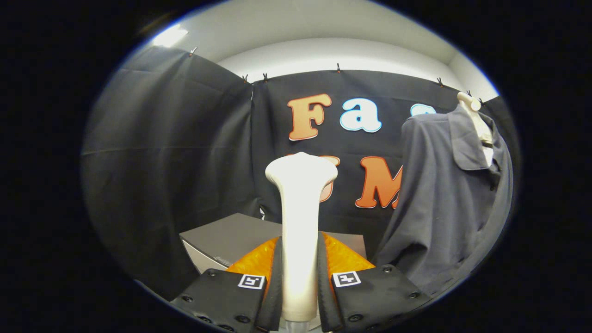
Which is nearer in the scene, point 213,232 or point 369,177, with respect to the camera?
point 213,232

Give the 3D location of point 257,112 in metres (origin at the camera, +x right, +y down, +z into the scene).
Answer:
(-0.339, -0.552, 1.088)

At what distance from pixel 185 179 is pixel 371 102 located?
3.919 feet

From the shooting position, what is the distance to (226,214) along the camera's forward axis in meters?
0.856

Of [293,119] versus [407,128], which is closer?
[407,128]

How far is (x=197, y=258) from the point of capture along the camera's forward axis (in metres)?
0.310

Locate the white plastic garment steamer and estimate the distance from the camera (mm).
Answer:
(299, 231), 121 mm

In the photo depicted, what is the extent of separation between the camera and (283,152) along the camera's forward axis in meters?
1.033

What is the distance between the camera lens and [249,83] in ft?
3.420

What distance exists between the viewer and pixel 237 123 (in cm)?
97.1

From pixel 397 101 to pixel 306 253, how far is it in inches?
42.40

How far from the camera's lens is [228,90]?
841mm

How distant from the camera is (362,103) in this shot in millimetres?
828

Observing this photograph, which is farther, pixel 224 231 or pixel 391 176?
pixel 391 176

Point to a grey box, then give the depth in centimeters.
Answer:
(226,240), 37.4 centimeters

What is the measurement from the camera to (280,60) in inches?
43.24

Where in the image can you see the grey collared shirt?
(453,194)

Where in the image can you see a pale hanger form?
(471, 108)

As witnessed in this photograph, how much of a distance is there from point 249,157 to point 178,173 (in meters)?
0.605

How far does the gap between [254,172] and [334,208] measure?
26.07 inches

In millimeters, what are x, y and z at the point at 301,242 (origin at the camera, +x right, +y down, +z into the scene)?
(1, 67, 114)
